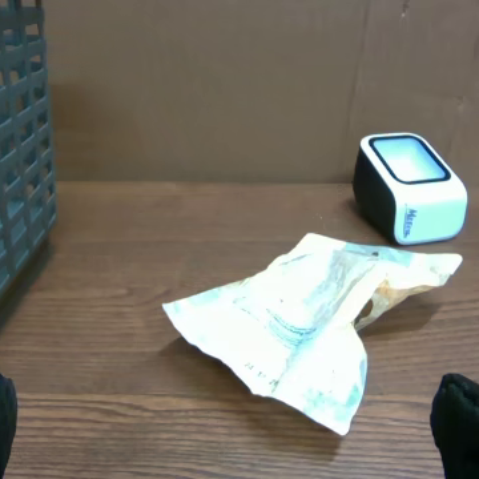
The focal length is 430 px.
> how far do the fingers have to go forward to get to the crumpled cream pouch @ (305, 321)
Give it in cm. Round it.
Around 18 cm forward.
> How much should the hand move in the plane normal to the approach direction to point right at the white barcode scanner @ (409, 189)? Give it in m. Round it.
Shift 0.20 m to the right and 0.08 m down.
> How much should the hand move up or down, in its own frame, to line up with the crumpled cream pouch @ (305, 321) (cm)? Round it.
The TCP, moving up or down in the tool frame to center on the crumpled cream pouch @ (305, 321), needs to go 12 cm down.
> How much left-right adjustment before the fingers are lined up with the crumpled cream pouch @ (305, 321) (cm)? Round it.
Maybe 6 cm to the right.
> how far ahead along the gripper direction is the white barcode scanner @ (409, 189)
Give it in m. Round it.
0.36 m along the approach axis.
